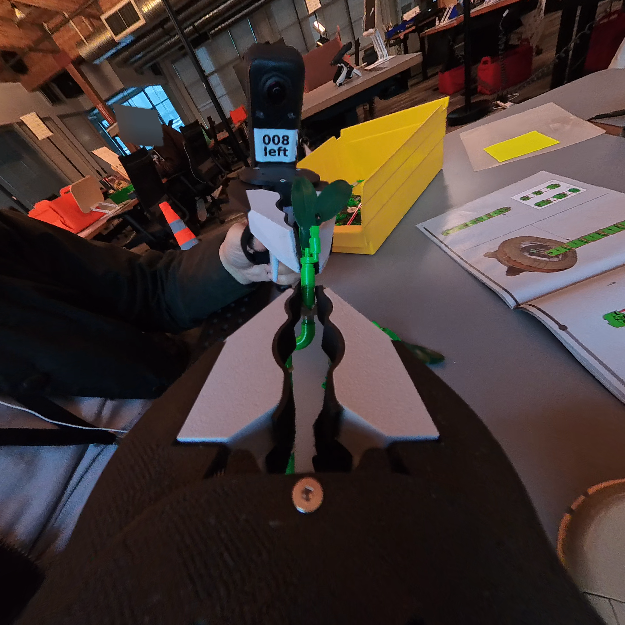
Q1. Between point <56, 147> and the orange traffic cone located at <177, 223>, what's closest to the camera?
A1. the orange traffic cone located at <177, 223>

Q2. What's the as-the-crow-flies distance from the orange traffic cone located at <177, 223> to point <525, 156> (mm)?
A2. 1537 millimetres

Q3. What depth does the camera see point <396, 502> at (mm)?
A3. 49 millimetres

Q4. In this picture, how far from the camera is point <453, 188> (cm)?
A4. 41.2 centimetres

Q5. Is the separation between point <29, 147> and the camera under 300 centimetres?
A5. nope

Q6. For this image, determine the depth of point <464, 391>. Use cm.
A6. 19.9 centimetres

